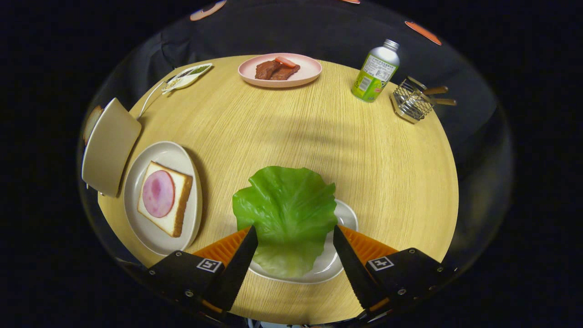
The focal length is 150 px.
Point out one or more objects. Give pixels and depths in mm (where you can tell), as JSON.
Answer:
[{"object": "round pink ham slice", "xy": [157, 193]}, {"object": "green lettuce leaf", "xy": [284, 209], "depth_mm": 132}, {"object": "small white dish", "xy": [186, 77]}, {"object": "white oval plate", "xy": [145, 234]}, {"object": "green-labelled bottle", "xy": [375, 72], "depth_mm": 187}, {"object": "beige toaster", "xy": [109, 146]}]

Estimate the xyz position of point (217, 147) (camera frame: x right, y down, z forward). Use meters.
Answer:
(-0.122, -0.040, 0.207)

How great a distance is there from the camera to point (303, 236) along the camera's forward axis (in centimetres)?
12.6

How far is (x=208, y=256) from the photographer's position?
77 millimetres

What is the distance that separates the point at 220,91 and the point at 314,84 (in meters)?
0.22

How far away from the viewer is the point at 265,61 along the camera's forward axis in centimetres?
30.4

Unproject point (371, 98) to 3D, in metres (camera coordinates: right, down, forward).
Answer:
(0.162, -0.177, 0.257)

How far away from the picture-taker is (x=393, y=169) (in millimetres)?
213

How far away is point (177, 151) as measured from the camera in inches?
6.99

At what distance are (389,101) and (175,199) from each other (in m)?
0.49

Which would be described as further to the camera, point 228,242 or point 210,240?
point 210,240

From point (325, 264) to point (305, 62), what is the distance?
50.7 cm

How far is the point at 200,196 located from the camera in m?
0.16

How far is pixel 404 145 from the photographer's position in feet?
0.77

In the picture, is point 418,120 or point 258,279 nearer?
point 258,279

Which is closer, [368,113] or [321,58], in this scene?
[368,113]

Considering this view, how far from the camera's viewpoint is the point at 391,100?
0.29m

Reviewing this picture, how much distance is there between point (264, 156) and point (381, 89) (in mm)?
279
